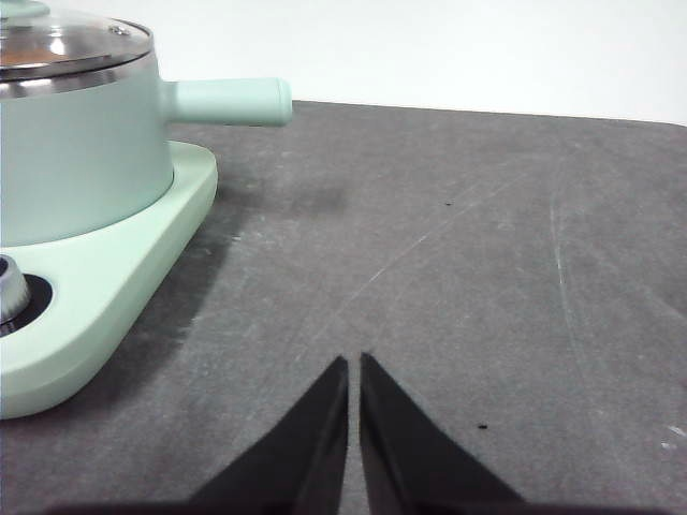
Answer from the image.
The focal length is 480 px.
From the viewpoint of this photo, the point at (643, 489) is two hundred twenty-five millimetres away.
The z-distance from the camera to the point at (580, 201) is four hundred seventy-four millimetres.
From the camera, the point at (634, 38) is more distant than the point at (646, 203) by one hundred fifty-three millimetres.
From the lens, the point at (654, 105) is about six hundred seventy-six millimetres away.
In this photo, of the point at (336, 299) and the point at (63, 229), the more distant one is the point at (336, 299).
